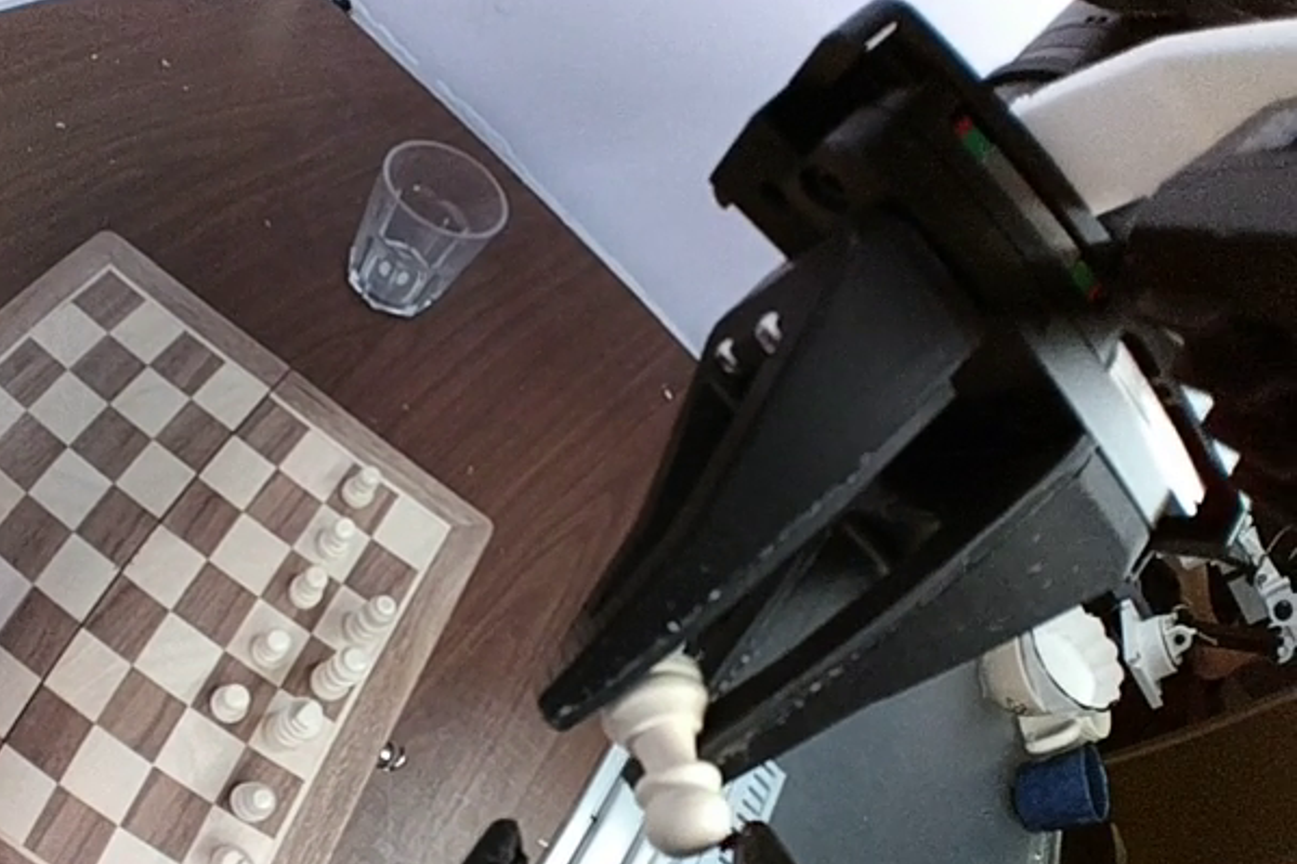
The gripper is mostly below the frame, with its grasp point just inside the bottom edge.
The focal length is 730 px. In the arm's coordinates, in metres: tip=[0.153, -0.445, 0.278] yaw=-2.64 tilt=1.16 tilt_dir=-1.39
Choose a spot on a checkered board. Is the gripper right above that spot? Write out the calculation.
Checkered board: at (124, 470)
Where the gripper would land: (631, 853)
Offset right in the image ~ -0.121 m
Offset up in the image ~ 0.154 m
Image right, in the arm's axes = (cos(yaw), sin(yaw)) = (cos(-2.64), sin(-2.64)) = (-0.877, -0.481)
Image up, in the arm's axes = (-sin(yaw), cos(yaw)) = (0.481, -0.877)
Move = offset right * image right + offset up * image up = -0.121 * (-0.877, -0.481) + 0.154 * (0.481, -0.877) = (0.180, -0.077) m
New position = tip + move = (0.153, -0.445) + (0.180, -0.077) = (0.333, -0.522) m
Distance to move = sqrt(0.180**2 + (-0.077)**2) = 0.196 m
Lined up (within 0.02 m)? 0.196 >= 0.02, so no
